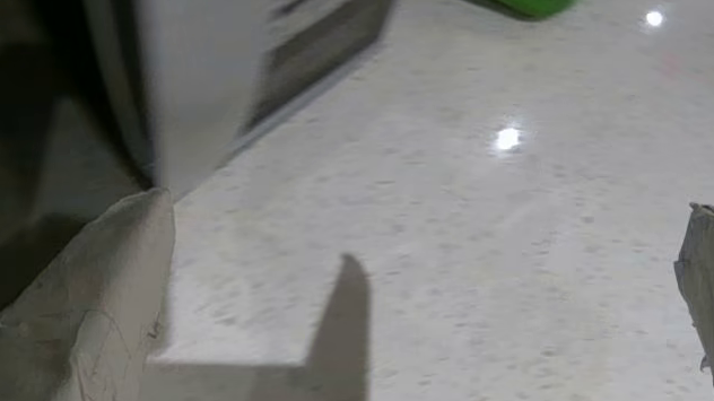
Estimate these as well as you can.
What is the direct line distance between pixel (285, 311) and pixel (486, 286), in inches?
3.6in.
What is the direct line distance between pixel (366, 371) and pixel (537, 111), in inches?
6.5in.
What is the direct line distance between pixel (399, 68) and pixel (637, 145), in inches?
5.1in.
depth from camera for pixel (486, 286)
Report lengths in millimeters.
324mm.
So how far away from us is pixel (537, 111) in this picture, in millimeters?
373mm.
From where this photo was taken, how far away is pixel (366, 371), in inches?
11.6in.
